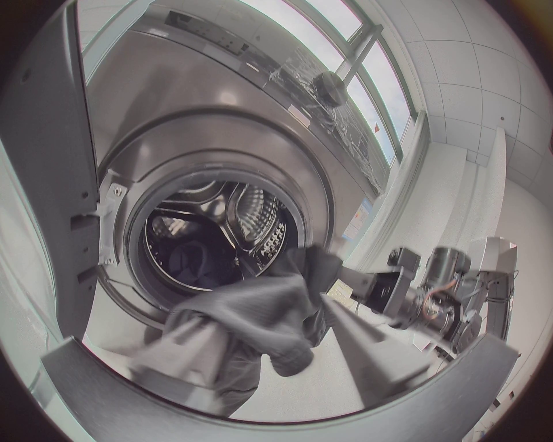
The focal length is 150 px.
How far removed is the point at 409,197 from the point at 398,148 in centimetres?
75.0

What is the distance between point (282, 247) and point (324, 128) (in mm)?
272

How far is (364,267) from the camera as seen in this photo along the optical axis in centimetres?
187.1

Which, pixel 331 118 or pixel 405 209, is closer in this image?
pixel 331 118

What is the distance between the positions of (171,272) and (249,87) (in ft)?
1.524

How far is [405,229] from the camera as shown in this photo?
175.8 cm

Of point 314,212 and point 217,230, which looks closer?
point 314,212

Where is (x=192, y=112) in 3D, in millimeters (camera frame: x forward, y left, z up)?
(133, 95, 123)

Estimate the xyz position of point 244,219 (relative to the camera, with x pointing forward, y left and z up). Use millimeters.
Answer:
(546, 114, 6)

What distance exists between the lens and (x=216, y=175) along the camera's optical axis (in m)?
0.176

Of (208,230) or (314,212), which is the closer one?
(314,212)

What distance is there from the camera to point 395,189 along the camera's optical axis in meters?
1.576

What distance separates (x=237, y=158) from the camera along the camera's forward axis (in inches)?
7.20

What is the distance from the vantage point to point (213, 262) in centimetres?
46.0

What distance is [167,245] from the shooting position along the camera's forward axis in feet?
1.452

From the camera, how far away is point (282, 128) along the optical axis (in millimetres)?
182

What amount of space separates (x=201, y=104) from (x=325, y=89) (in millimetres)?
163
